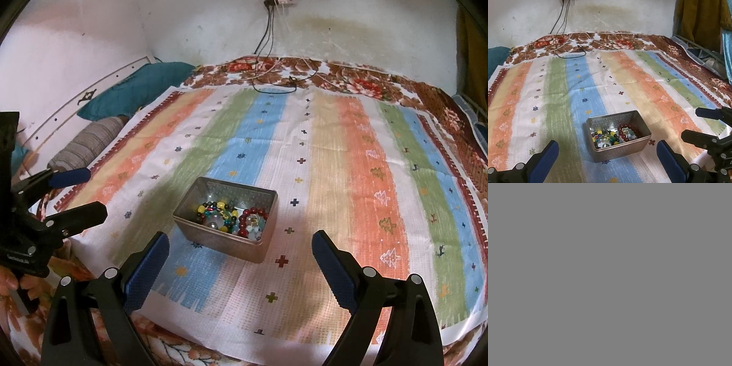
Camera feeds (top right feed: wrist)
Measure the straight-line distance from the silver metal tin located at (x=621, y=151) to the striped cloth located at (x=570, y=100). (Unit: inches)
Around 10.4 inches, point to point.
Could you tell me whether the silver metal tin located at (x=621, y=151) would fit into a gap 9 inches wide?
yes
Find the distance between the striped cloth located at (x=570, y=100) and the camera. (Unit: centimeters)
42.4 centimeters.
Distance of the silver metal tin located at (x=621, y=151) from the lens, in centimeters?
Roughly 26.7 centimeters.
